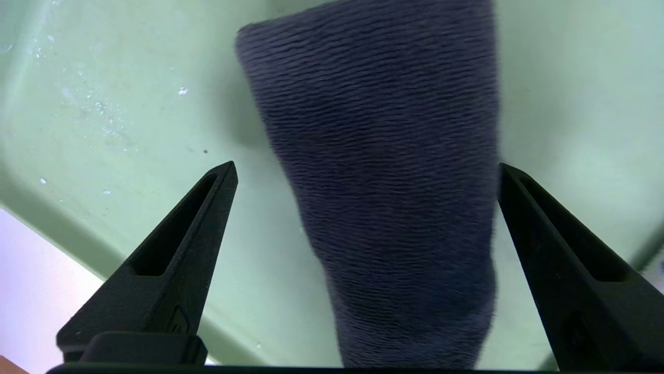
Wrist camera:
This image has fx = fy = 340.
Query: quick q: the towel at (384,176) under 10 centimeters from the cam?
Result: Yes.
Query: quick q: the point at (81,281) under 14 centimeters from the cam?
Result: No.
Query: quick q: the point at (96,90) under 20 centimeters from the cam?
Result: Yes.
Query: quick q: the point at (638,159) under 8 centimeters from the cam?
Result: No.
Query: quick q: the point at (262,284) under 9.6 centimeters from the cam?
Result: No.
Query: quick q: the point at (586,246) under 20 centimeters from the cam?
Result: Yes.
